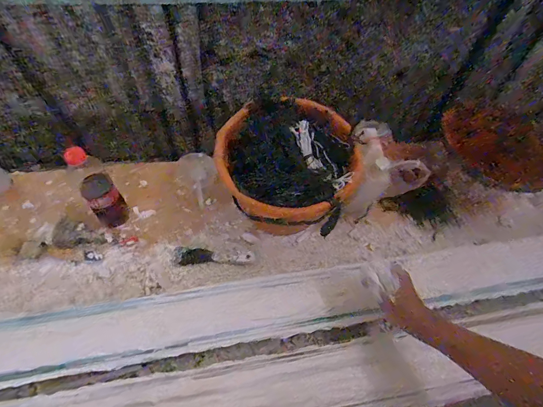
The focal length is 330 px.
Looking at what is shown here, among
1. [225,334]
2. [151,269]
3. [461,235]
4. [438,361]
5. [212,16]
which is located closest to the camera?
[438,361]

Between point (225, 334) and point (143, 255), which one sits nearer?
point (225, 334)

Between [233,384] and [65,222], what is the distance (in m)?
0.48

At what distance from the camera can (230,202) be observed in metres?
0.79

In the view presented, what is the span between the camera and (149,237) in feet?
2.43

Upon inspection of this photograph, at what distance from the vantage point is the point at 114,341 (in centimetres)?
59.4

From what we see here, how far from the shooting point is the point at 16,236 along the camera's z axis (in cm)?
71.5

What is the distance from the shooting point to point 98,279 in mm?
674

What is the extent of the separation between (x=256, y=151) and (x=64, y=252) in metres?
0.45

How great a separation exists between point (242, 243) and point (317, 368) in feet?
0.96

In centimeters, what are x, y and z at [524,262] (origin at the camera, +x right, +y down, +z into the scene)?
(57.3, 13.4, 74.9)

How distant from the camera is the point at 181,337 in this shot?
60.6cm

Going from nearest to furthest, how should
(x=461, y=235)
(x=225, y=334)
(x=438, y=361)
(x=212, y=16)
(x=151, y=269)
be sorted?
(x=438, y=361)
(x=225, y=334)
(x=151, y=269)
(x=461, y=235)
(x=212, y=16)

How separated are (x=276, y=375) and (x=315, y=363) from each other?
0.07 metres

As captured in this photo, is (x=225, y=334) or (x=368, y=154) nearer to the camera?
(x=225, y=334)

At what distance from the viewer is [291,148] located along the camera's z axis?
668 mm

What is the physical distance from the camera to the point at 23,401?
1.787 feet

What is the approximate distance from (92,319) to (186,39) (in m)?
0.82

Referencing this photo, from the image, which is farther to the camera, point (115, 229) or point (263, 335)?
point (115, 229)

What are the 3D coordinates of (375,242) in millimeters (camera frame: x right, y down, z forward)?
(241, 89, 767)

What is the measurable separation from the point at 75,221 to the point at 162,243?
18.8cm

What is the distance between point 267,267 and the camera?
0.71m

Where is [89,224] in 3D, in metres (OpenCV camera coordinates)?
(-0.395, 0.046, 0.719)
